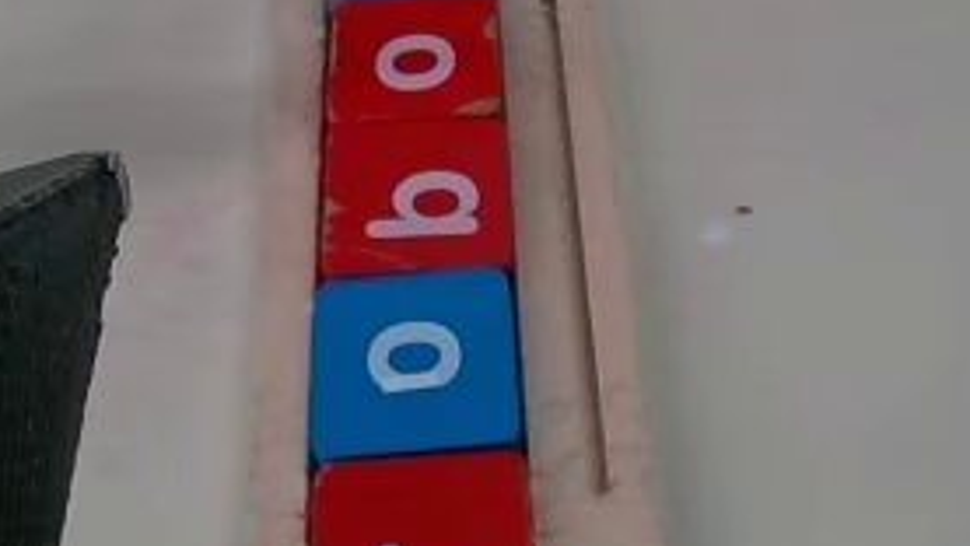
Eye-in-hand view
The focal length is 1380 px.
> would the blue block at 414,355 be more than 5 cm across
Answer yes or no.
no
> Find the depth of the blue block at 414,355.
20.8 cm, roughly.
